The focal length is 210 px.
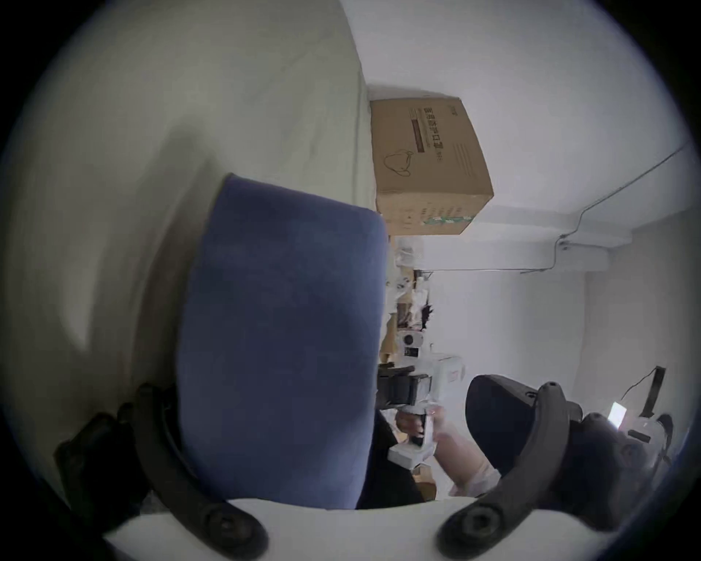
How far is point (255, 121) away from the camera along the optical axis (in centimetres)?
7.4

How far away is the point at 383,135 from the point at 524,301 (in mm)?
3593

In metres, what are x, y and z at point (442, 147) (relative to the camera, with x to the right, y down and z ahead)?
(0.389, -0.572, 0.709)

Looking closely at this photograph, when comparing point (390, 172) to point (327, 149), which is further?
point (390, 172)

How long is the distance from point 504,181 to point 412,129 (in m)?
1.154

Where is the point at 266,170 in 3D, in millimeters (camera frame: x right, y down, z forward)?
(-42, -55, 88)

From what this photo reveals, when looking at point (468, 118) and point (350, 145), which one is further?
point (468, 118)

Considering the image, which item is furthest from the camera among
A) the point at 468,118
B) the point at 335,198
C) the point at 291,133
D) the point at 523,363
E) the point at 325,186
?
the point at 523,363

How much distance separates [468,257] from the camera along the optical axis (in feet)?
8.942

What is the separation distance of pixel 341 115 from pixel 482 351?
3642mm

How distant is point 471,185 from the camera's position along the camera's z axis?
0.676 meters

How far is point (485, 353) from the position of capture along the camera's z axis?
2.809 meters

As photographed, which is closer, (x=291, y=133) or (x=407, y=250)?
(x=291, y=133)

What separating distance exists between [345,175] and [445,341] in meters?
3.292

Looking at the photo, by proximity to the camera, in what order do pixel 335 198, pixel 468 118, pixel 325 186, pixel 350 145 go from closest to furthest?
pixel 325 186, pixel 335 198, pixel 350 145, pixel 468 118

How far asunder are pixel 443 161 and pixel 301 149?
2.681 feet

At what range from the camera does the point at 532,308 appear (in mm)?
2700

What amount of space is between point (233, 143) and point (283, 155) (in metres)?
0.041

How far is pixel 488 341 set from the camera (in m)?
2.817

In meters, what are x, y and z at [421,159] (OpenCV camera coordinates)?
(0.288, -0.498, 0.723)

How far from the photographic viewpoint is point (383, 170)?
2.455ft

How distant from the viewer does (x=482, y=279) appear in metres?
2.927

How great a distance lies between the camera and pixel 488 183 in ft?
2.167
